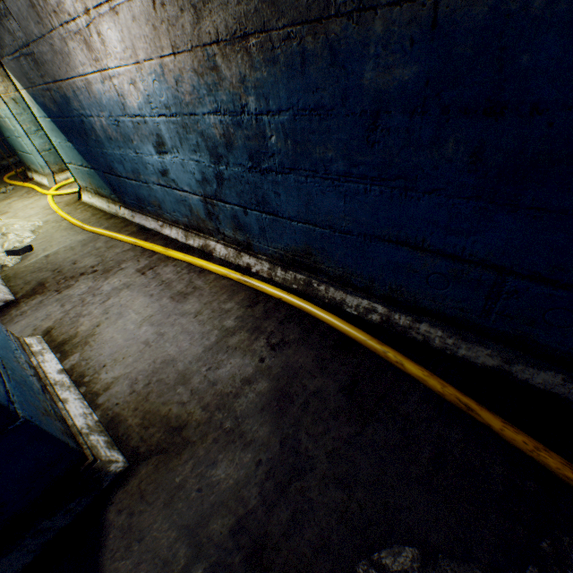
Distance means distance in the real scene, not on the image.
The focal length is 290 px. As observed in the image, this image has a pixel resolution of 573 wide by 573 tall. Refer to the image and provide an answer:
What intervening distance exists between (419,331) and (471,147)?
1.06 metres

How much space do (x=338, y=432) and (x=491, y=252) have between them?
3.72 feet

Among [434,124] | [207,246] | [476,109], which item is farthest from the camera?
[207,246]

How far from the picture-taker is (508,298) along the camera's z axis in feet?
4.46

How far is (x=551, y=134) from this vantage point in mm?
947

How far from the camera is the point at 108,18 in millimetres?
1971

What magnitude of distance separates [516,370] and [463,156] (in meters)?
1.13

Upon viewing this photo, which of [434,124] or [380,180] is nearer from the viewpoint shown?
[434,124]

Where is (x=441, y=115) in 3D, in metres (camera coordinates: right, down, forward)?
(0.60, -0.66, 1.11)

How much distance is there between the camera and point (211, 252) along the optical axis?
2932 mm

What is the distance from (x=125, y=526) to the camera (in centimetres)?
132

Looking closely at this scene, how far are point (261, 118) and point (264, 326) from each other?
1.35 m

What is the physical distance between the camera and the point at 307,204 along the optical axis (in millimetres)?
1821

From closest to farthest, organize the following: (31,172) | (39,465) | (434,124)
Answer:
(434,124) → (39,465) → (31,172)

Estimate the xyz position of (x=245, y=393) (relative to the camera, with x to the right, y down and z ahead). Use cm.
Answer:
(-25, 65, 173)

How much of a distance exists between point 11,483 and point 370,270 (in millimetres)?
1993

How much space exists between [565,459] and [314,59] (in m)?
2.04

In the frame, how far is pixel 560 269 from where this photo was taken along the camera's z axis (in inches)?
45.5

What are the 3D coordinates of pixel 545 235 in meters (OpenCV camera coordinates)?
(1.02, -0.20, 1.12)

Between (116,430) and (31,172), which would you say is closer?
(116,430)

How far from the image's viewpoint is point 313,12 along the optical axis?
3.85ft

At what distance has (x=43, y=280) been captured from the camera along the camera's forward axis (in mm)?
3137

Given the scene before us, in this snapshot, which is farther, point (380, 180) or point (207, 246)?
point (207, 246)
